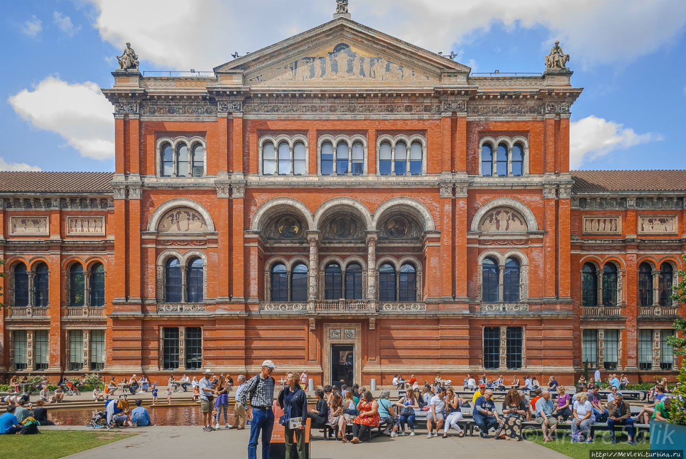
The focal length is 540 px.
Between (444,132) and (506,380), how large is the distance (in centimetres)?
1574

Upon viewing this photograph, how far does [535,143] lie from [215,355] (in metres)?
23.9

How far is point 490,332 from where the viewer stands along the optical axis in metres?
34.0

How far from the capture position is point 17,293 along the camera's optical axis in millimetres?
36969

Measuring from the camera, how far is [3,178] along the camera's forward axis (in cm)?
3997

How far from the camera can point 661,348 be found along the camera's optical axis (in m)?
36.1

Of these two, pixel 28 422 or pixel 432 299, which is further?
pixel 432 299

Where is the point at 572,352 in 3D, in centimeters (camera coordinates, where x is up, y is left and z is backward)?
(-767, -1429, -3381)

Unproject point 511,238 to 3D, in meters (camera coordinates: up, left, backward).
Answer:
(-0.57, -10.62, -34.22)

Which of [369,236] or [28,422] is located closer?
[28,422]

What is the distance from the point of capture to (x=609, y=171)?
4038cm

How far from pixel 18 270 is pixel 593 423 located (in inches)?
1429

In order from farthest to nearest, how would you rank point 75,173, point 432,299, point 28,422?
point 75,173
point 432,299
point 28,422

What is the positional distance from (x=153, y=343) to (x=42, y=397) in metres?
6.89

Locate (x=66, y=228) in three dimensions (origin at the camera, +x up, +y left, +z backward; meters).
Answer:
(0.07, 18.77, -36.91)

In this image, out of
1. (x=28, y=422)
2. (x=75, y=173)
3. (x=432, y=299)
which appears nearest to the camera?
(x=28, y=422)

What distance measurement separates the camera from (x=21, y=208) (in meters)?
36.8

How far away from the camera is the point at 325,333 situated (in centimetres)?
3347

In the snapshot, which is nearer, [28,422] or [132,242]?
[28,422]

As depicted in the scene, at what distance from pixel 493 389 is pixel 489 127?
52.7ft

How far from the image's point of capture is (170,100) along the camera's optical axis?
34.3m

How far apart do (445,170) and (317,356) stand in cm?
1395

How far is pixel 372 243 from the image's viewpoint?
33.9m
